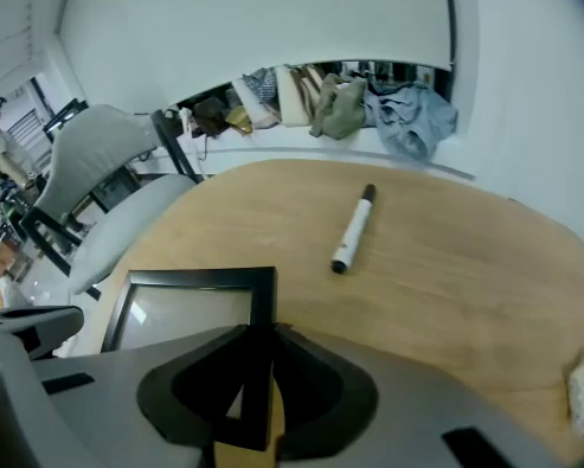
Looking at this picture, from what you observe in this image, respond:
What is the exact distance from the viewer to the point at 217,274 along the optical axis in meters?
0.12

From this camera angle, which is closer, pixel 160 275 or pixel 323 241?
pixel 160 275

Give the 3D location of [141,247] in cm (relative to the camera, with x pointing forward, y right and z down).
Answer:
(24.7, -25.9, 2.3)

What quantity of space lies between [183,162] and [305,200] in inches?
14.98

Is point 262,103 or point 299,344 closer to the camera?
point 299,344

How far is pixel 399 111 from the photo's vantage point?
550mm

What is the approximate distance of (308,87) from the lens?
0.64 meters

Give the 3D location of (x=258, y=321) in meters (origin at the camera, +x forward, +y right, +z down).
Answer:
(0.109, -0.021, 0.057)

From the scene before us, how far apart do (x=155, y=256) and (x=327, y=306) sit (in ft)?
0.83

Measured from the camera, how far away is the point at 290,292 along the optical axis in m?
0.17

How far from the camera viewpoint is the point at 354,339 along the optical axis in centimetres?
13.7

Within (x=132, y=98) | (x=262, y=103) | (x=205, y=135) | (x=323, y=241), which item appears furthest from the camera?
(x=132, y=98)

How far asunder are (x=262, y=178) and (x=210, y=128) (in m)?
0.79

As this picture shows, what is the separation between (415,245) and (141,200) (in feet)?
1.94

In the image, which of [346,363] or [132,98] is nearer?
[346,363]

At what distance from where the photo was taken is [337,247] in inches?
7.98

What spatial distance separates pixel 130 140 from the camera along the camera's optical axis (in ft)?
1.45

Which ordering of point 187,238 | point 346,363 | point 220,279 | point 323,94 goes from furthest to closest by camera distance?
point 323,94
point 187,238
point 220,279
point 346,363

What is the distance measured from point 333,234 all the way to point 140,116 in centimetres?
68.3

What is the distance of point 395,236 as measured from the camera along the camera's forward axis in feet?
0.66

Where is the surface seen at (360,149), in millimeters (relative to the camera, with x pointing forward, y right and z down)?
(674, 280, -332)

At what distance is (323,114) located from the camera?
57.0 centimetres

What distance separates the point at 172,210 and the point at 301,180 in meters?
0.26
